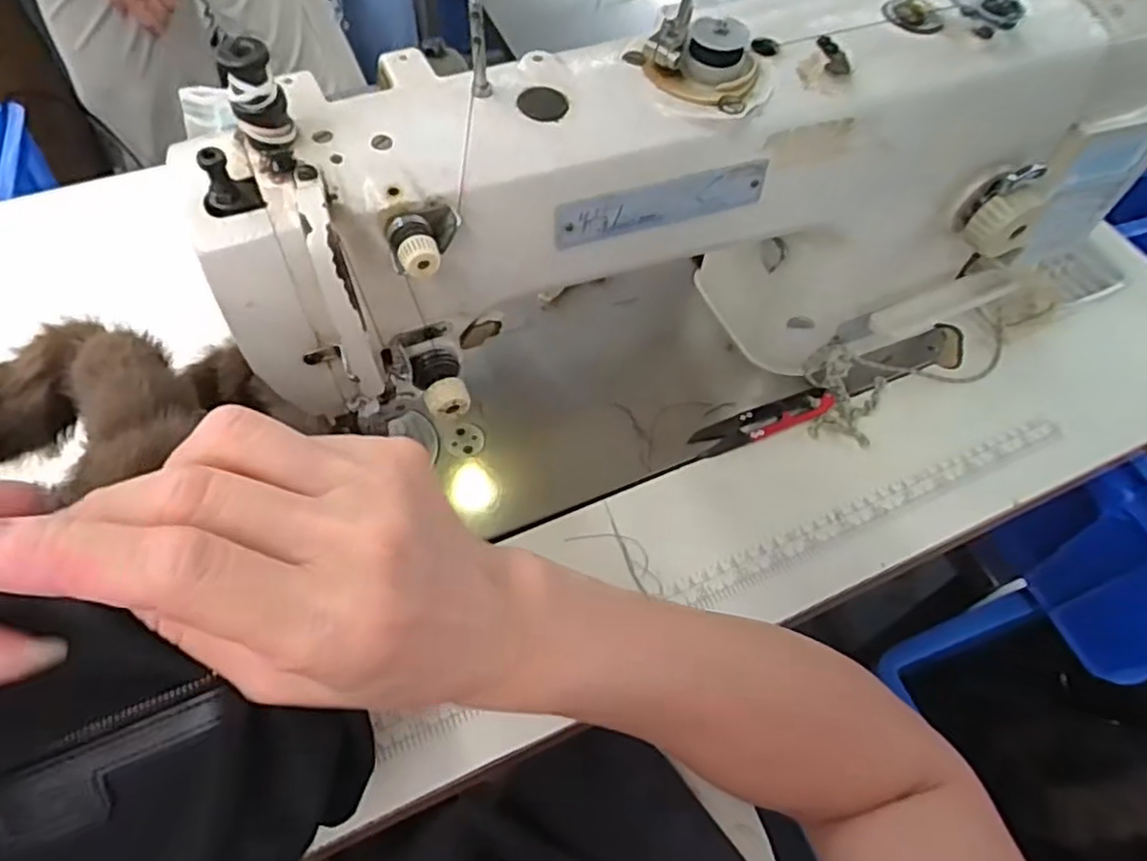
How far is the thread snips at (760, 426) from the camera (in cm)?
49.4
